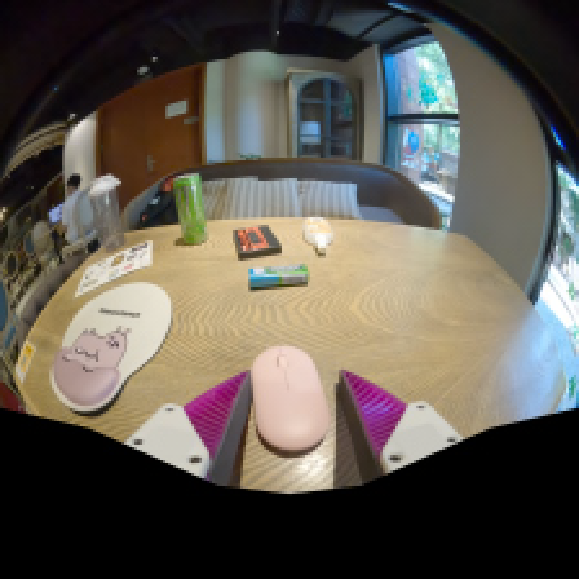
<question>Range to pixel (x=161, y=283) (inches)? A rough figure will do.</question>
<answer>13 in</answer>
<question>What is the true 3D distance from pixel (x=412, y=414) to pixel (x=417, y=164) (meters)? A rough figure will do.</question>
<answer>2.07 m</answer>
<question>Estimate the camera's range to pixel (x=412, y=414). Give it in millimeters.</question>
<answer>84 mm</answer>
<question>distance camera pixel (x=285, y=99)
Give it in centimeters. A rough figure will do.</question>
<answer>201 cm</answer>
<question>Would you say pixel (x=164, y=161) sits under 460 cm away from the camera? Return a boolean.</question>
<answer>true</answer>
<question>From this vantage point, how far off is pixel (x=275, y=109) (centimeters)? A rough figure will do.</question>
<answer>212 cm</answer>
